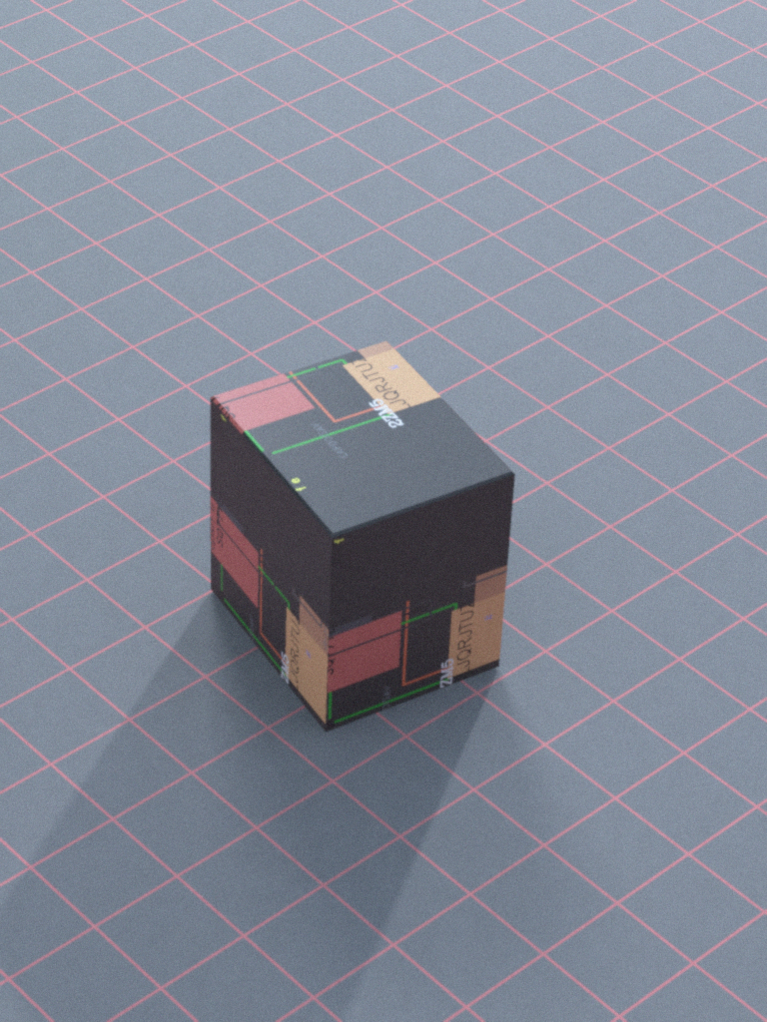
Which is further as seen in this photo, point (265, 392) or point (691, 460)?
point (691, 460)

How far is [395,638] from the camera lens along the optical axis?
0.810 meters

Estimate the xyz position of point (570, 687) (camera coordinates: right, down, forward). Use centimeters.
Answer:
(5.5, 5.1, 83.7)

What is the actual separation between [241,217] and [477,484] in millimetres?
260

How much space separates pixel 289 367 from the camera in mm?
952

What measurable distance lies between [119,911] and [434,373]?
258 millimetres

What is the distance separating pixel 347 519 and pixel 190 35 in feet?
1.287

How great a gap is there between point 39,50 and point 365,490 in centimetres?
38.1

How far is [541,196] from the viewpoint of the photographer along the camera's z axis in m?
1.037

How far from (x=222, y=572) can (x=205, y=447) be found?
0.254 ft

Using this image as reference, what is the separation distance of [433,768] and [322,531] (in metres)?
0.081

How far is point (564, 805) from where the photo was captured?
0.800 meters

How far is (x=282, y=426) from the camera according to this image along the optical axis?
80.7 cm

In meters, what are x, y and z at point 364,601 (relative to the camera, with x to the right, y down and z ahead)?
(-0.005, 0.025, 0.793)

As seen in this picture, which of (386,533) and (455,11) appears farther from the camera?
(455,11)

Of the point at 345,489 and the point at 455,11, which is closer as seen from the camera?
the point at 345,489

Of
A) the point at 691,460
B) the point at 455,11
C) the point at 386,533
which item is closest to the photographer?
the point at 386,533

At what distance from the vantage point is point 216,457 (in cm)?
82.7

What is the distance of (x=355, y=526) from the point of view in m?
0.775

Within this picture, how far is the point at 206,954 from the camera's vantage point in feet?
2.470

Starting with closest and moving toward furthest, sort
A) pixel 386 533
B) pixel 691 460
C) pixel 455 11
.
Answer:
pixel 386 533 < pixel 691 460 < pixel 455 11

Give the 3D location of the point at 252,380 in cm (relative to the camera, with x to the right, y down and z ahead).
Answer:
(-4.3, -4.3, 94.6)

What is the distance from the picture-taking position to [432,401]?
32.22 inches
